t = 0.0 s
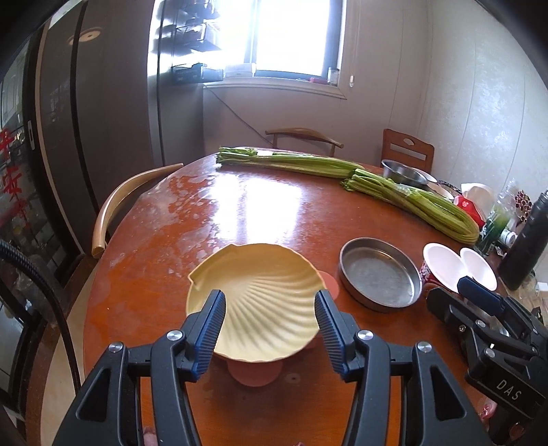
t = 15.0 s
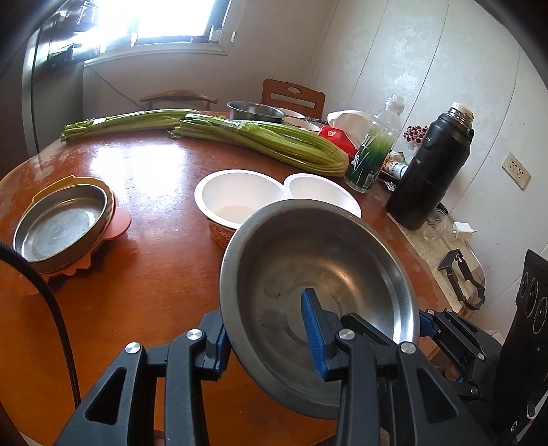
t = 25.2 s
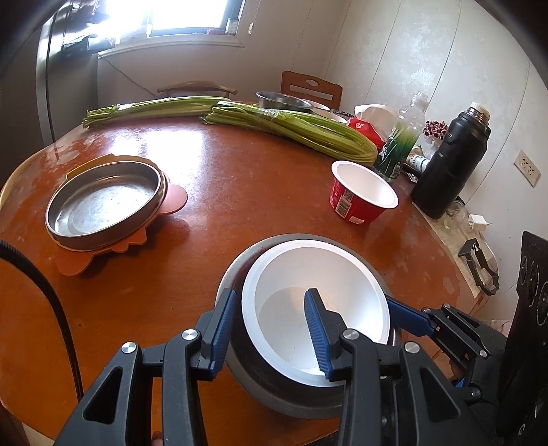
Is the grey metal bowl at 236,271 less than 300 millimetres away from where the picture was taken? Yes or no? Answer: Yes
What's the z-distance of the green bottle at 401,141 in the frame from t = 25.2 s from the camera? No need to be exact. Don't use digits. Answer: Three hundred fifty-one millimetres
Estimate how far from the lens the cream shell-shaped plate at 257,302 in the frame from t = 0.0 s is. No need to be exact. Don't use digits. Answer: Two hundred twenty millimetres
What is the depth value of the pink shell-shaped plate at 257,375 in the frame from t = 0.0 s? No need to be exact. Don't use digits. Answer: One hundred fifty-one millimetres
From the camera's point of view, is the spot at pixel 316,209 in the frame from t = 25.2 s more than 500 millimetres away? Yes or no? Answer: No
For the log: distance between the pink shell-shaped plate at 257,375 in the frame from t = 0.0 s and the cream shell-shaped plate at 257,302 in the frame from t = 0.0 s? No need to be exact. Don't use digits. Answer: Eighty-four millimetres
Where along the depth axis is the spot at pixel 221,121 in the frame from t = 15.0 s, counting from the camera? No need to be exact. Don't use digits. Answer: Three hundred ninety-eight millimetres
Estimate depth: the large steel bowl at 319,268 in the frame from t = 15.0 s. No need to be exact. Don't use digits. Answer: One hundred sixty-eight millimetres
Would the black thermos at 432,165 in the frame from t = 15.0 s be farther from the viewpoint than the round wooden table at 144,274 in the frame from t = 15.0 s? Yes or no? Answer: Yes
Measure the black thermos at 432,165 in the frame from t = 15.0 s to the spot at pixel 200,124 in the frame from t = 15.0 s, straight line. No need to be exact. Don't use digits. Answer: Four hundred ninety-three millimetres
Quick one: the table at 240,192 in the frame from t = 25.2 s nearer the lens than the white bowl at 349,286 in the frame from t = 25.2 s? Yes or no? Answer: No
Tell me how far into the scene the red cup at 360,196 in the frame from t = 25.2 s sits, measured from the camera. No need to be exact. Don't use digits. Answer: Two hundred thirty-six millimetres
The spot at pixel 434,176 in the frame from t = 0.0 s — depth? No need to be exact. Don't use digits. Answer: One thousand forty-nine millimetres
